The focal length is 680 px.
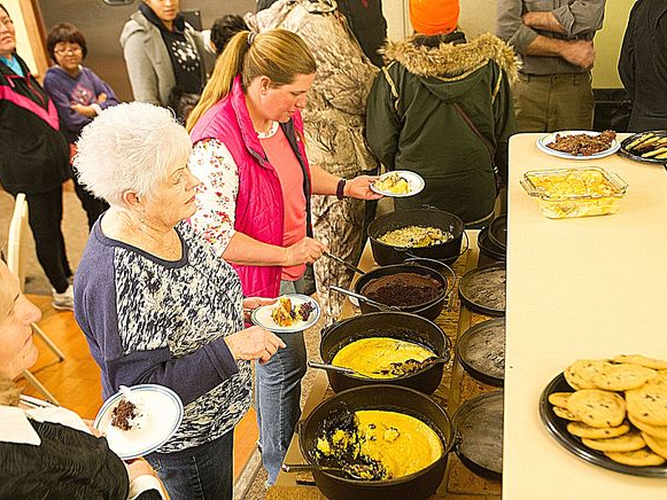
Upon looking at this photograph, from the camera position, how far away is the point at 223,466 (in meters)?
1.88

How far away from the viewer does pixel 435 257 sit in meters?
2.20

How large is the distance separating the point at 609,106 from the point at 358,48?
195 centimetres

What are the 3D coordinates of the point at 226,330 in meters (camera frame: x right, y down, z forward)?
(-0.27, 0.21, 1.75)

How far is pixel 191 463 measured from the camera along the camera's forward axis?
5.89 ft

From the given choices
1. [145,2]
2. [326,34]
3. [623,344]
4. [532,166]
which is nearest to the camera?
[623,344]

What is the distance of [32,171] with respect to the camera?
3.80m

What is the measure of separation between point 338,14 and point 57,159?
1935 mm

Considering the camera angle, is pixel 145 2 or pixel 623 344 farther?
pixel 145 2

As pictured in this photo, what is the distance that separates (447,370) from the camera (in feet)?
6.20

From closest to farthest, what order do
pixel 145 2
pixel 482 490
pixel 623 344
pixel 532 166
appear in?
pixel 623 344, pixel 482 490, pixel 532 166, pixel 145 2

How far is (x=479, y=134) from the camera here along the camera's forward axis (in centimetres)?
289

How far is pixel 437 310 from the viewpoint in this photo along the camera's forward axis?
1969 millimetres

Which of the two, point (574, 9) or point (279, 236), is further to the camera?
point (574, 9)

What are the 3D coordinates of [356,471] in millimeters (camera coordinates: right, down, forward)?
(50, 484, 1484)

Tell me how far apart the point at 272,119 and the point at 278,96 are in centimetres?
9

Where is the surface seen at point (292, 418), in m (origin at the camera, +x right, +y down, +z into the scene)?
(-0.14, 0.59, 2.39)

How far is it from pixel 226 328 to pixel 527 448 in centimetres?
91

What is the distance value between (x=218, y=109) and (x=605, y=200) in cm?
115

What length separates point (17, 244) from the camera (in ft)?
8.75

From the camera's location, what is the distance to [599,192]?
5.61 ft

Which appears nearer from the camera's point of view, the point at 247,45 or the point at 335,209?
the point at 247,45

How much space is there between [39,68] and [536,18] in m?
4.49
